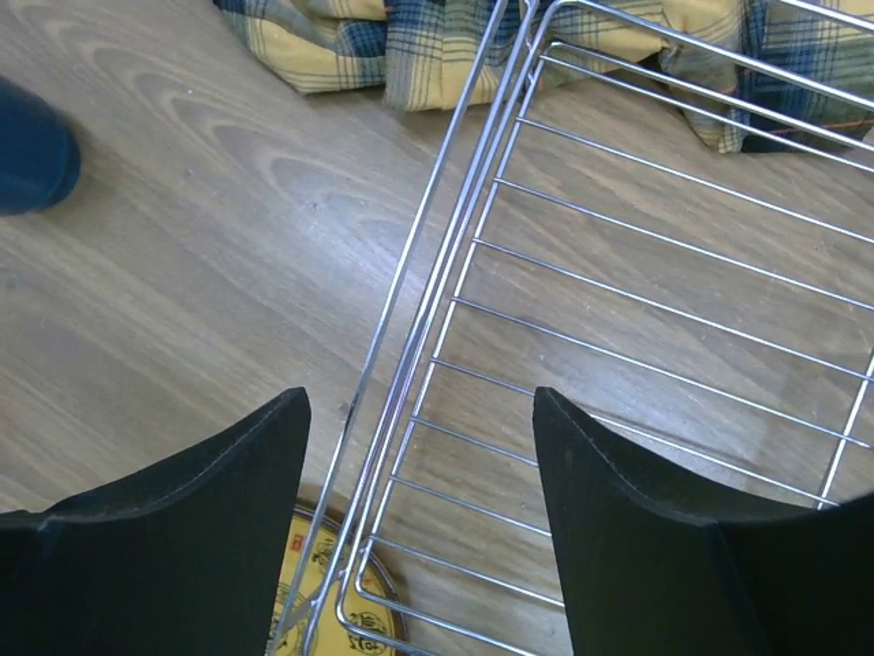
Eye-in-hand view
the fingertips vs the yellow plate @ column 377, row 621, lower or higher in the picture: higher
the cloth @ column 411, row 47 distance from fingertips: 6.9 in
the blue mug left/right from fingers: 7.1 in to the left
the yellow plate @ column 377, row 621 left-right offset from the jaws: 1.1 in to the left
